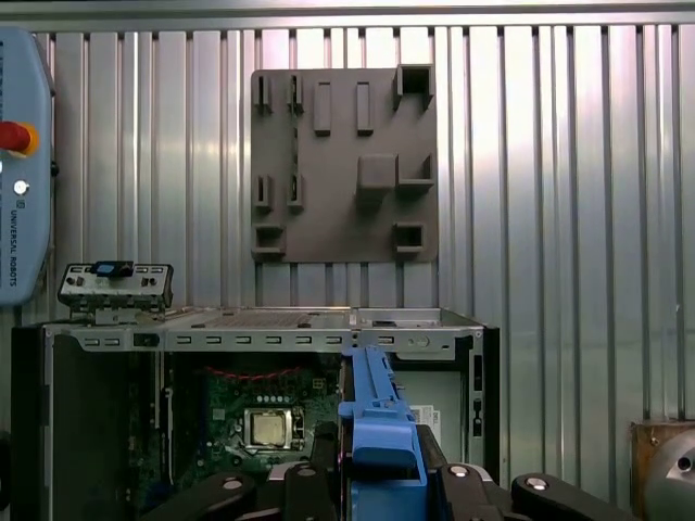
The pendant at x=22, y=163 is at a depth of 0.444 meters.
Of point x=312, y=343 and point x=353, y=135, nearest the camera position is point x=312, y=343.
Measured from the camera, point x=401, y=318 is 0.471 meters away.
Point x=310, y=395 is at a depth of 0.464 meters.
The estimated depth of point x=122, y=500 from the camera is 0.453 meters.
Measured from the camera, point x=452, y=402 is 0.325 meters away.
